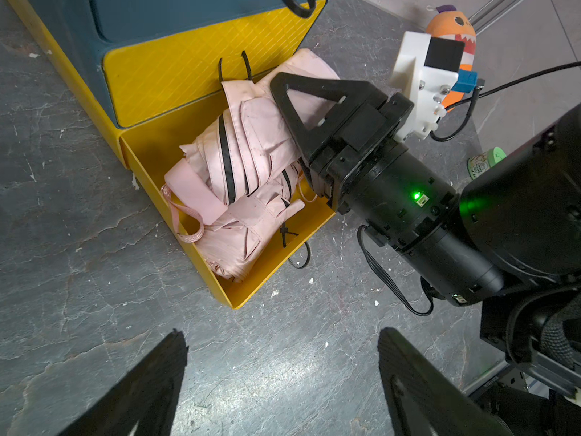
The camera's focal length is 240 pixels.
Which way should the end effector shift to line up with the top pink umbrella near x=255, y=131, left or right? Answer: My answer: left.
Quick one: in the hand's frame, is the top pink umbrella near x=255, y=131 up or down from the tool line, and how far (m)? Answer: It's 0.054 meters up in the gripper's frame.
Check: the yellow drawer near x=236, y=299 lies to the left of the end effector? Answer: yes
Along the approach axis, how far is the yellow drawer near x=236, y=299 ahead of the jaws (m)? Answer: About 0.088 meters along the axis.
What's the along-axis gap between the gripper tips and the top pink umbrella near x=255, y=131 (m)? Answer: 0.123 meters or so.
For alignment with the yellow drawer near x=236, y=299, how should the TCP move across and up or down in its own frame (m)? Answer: You'd move 0.038 meters left and 0.068 meters down.
